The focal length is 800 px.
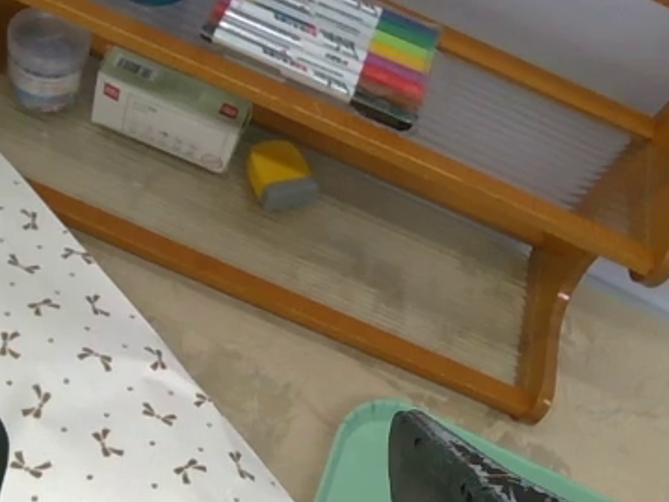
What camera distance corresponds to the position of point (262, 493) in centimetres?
38.6

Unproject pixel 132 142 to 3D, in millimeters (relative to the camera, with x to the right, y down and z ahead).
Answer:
(-161, -86, 625)

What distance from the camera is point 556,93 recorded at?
59.0cm

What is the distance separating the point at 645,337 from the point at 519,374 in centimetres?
14.8

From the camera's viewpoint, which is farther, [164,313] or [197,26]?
[164,313]

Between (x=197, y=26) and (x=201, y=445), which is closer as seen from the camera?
(x=201, y=445)

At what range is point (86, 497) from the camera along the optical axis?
0.335m

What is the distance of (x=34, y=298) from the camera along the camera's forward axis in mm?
404

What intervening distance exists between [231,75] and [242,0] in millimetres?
61

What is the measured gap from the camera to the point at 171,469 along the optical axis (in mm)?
364

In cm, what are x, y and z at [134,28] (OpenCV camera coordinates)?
(-12.1, -13.4, 47.8)

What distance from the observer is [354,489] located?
20.77 inches

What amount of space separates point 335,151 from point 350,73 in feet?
0.593

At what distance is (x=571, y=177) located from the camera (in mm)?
561

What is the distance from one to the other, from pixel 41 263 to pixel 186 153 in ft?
0.674

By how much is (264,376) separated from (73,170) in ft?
0.700

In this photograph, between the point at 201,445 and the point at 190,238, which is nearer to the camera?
the point at 201,445

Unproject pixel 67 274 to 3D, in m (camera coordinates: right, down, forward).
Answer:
(-0.148, 0.013, 0.428)

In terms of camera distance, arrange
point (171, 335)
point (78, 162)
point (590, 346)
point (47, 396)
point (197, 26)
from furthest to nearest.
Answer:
point (590, 346), point (78, 162), point (171, 335), point (197, 26), point (47, 396)

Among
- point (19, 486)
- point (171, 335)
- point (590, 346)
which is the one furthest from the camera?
point (590, 346)

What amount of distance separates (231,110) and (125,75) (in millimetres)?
81

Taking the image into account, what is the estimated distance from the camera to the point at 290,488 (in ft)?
1.689

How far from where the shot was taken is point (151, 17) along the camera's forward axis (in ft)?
1.633
